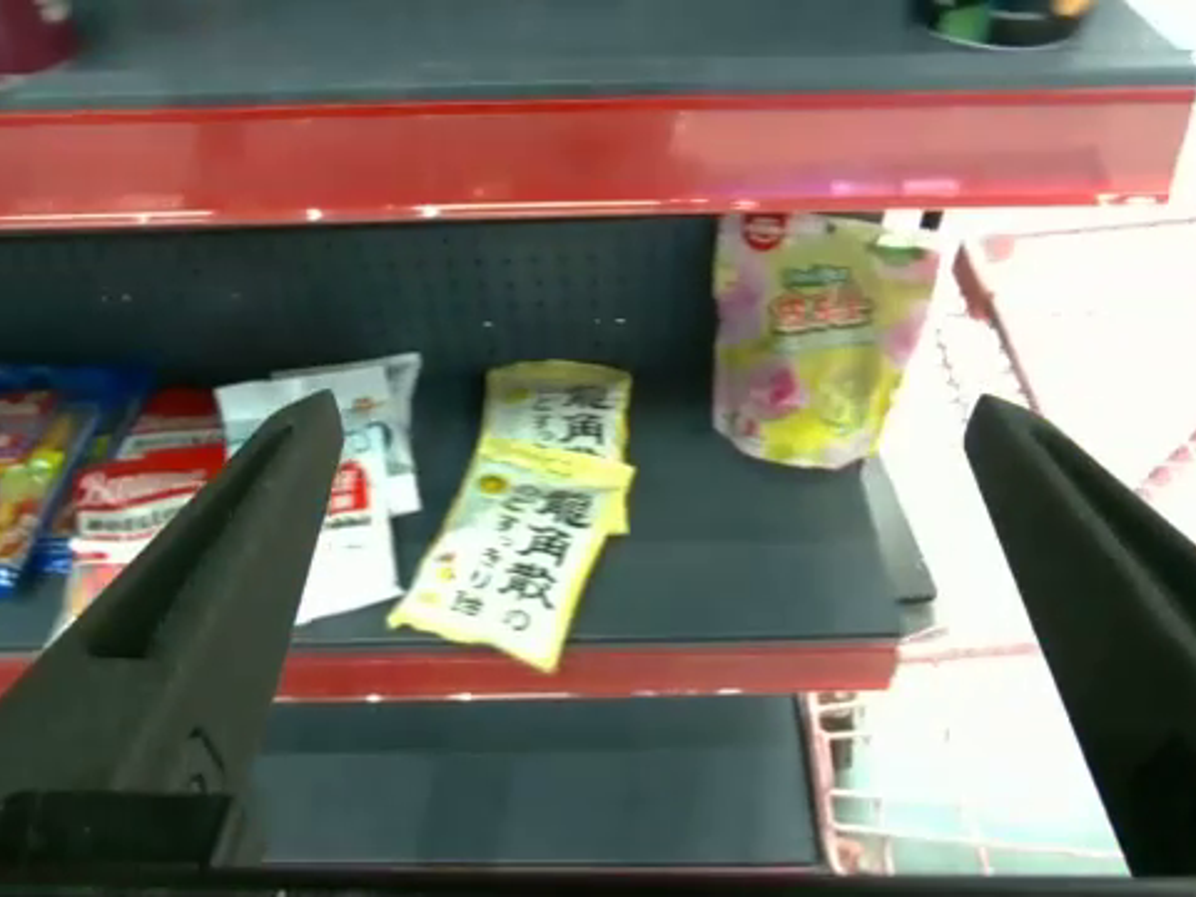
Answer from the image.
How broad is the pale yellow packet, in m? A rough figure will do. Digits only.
0.12
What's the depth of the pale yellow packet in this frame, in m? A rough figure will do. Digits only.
0.65
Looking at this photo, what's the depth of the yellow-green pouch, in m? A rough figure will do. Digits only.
0.65
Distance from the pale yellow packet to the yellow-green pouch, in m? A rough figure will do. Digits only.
0.26
